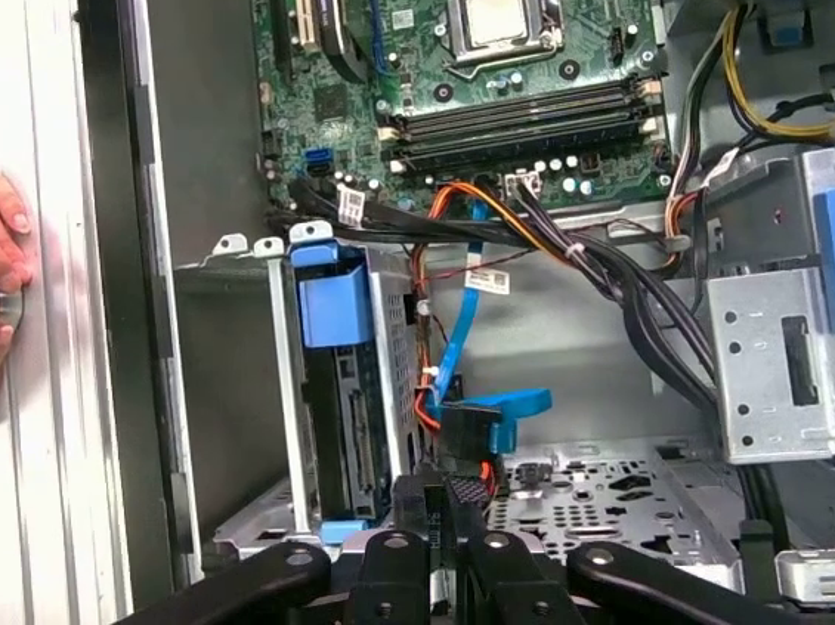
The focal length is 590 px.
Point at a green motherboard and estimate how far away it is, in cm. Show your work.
Pixel: (436, 49)
Opposite edges: (257, 63), (658, 63)
Span in pixels = 658 - 257 = 401 px
True span ≈ 25.1 cm
Distance from the camera = focal length × true span / span in pixels = 590 × 25.1 / 401 = 36.9 cm
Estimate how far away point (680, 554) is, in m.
0.22
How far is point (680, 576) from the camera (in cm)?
10.1
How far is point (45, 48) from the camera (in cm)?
45.2
